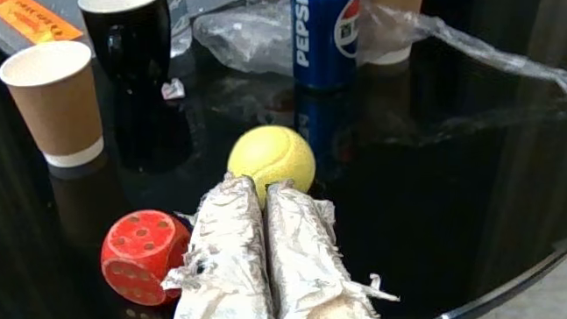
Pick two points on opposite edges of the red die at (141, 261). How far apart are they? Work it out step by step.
Physical span ≈ 6.5 cm
Edges: (133, 302), (152, 210)
Span in pixels = √((152 − 133)² + (302 − 210)²) = 94 px
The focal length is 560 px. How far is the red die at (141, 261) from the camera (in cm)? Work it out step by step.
Distance from the camera = focal length × physical span / span in pixels = 560 × 6.5 / 94 = 38.7 cm
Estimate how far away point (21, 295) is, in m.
0.421
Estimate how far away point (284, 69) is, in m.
0.608
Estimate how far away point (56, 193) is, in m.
0.511
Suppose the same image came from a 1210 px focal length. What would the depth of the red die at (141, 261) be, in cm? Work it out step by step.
Distance from the camera = focal length × physical span / span in pixels = 1210 × 6.5 / 94 = 83.7 cm
